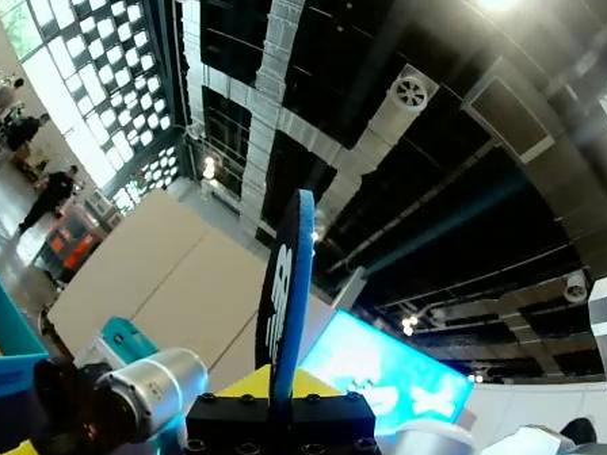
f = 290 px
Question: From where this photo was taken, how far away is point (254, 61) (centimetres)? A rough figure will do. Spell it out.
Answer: Five hundred sixty-six centimetres

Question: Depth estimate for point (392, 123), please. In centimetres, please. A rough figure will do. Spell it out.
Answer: Four hundred eighty-nine centimetres

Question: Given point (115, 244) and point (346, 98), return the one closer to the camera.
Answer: Point (115, 244)

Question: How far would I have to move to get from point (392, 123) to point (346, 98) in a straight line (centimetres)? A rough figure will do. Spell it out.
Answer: One hundred eight centimetres

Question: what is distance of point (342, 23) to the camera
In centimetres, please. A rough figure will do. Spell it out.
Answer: Four hundred twenty centimetres

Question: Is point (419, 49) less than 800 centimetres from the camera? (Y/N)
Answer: Y

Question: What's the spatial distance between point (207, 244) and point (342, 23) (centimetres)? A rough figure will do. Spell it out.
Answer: Four hundred fifty-seven centimetres

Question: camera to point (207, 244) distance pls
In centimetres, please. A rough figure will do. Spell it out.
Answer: Two hundred twenty-seven centimetres

